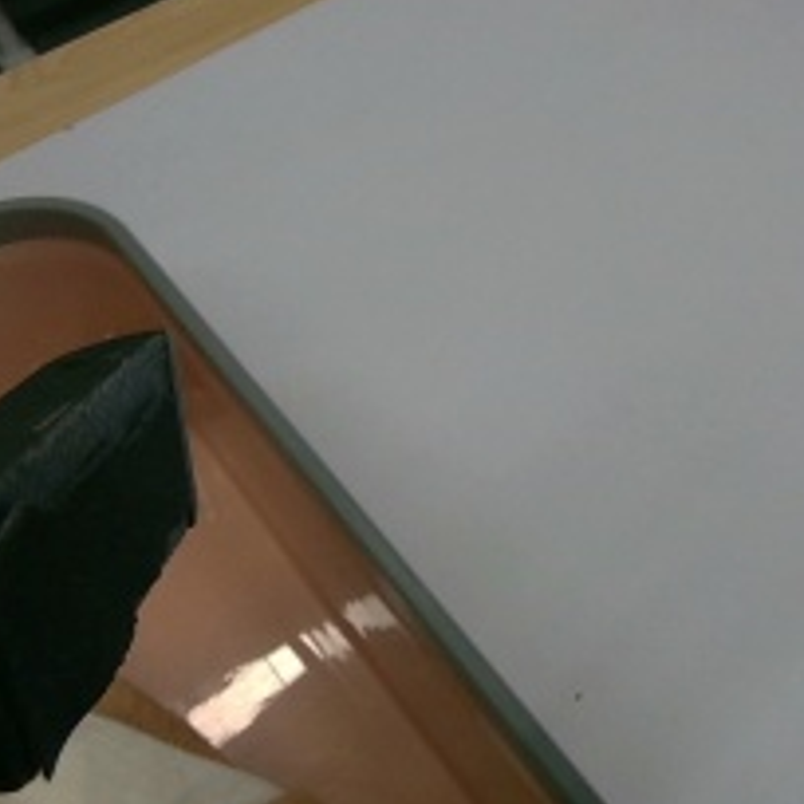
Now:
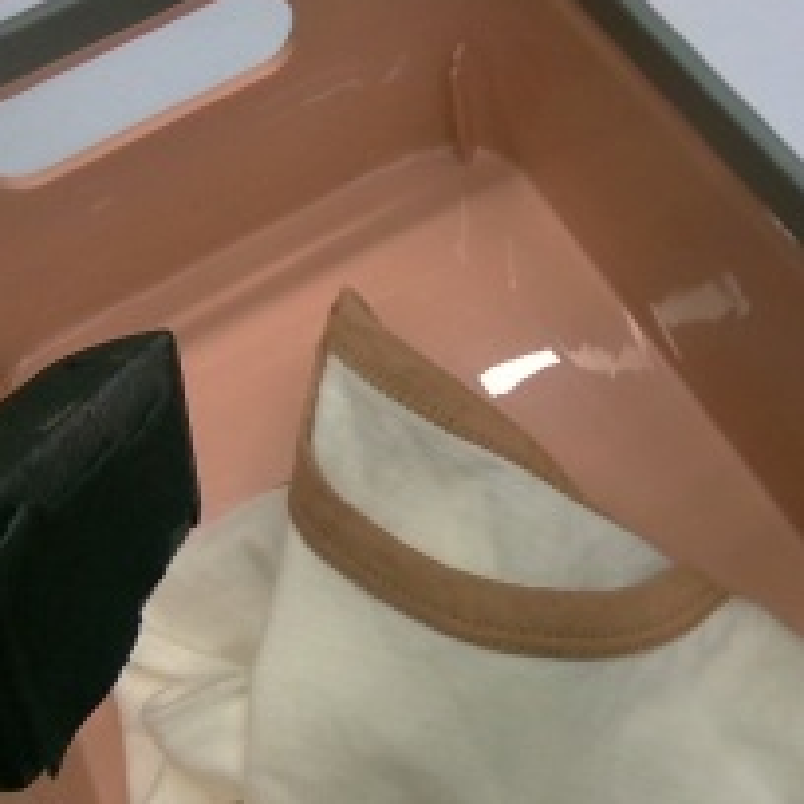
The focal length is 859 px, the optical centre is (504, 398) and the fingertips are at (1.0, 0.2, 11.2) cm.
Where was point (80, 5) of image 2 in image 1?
out of view
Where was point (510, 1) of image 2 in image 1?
[136, 309]
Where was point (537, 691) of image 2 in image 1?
out of view
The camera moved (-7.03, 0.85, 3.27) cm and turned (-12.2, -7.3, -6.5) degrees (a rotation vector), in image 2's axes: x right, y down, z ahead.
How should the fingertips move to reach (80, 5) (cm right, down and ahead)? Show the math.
Match in image 1: out of view, so can't triangulate
Depth ~ 18.8 cm
Right of the camera ~ -9.4 cm
Down from the camera ~ -8.7 cm
Offset = (right, down, depth) - fingertips = (-9.4, -8.7, 18.8) - (1.0, 0.2, 11.2) = (-10.4, -8.9, 7.6) cm
Between the fingers? no
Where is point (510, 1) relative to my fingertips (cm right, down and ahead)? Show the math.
Match in image 1: (136, 309)
Lens distortion: small
Corrected for the turn = (136, 309) rotated by (12.2, 7.3, 6.5) degrees = (267, 90)
Parallax in x = 267 - 510 = -243 px
Pixels from centre = 267 - 504 = -237 px
Depth = (focal length * move right - pixels from centre * move ahead) / parallax = (859 * (-7.03) - (-237) * 3.27) / (-243) = (-6038.77 - (-774.99)) / (-243) = -5263.78 / (-243) = 21.7 cm
Right of the camera = (x - centre x) * depth / focal length = (510 - 504) * 21.7 / 859 = 0.2 cm
Down from the camera = (y - centre y) * depth / focal length = (1 - 398) * 21.7 / 859 = -10.0 cm
Offset = (right, down, depth) - fingertips = (0.2, -10.0, 21.7) - (1.0, 0.2, 11.2) = (-0.8, -10.2, 10.5) cm
Between the fingers? no
